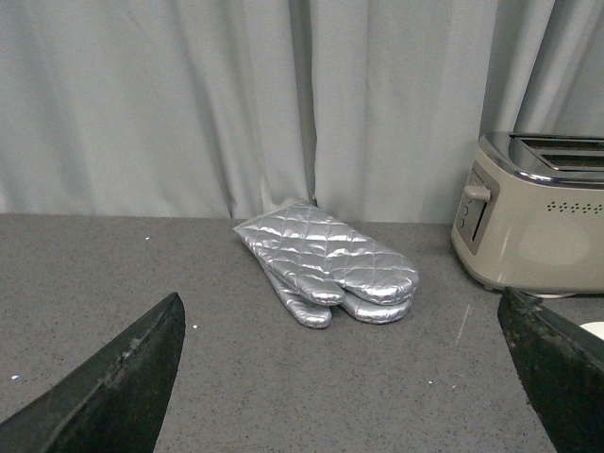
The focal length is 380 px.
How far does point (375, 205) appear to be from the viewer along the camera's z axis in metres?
0.679

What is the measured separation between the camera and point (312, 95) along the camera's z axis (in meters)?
0.578

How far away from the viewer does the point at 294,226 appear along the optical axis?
602 mm

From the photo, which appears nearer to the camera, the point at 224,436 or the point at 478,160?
the point at 224,436

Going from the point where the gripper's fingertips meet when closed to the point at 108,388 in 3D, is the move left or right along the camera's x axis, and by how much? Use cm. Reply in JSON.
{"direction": "left", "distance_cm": 4.4}

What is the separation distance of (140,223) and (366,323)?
0.437m

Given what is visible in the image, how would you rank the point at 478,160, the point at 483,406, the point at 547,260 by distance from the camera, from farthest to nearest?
the point at 478,160, the point at 547,260, the point at 483,406

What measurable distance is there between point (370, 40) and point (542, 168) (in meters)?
0.285

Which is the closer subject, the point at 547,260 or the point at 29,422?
the point at 29,422

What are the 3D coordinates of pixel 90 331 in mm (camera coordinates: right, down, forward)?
(-257, 121, 455)

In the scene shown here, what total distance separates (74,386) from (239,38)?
55.7 centimetres

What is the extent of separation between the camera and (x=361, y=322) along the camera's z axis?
0.483 m

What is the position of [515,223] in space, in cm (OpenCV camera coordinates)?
(26.6, -1.1, 46.5)

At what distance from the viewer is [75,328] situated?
18.05 inches

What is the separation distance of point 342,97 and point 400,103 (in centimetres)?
9.5

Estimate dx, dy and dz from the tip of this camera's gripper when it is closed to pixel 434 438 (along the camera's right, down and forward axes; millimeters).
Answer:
(116, 177, 252)

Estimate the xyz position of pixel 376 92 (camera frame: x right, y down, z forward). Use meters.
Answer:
(0.113, -0.212, 0.568)

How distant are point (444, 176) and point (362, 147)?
15.1 centimetres

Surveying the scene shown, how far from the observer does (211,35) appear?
0.532 meters

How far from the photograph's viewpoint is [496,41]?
0.534 m

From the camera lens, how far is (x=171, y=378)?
0.090 metres

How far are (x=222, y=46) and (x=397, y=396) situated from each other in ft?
1.684

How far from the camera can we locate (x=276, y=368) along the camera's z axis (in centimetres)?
41.8

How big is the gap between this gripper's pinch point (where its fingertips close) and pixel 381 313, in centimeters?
38.8

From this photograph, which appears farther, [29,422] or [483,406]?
[483,406]

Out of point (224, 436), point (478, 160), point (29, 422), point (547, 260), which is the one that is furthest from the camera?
point (478, 160)

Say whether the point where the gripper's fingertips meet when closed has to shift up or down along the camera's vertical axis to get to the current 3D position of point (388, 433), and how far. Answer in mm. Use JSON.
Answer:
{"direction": "down", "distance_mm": 174}
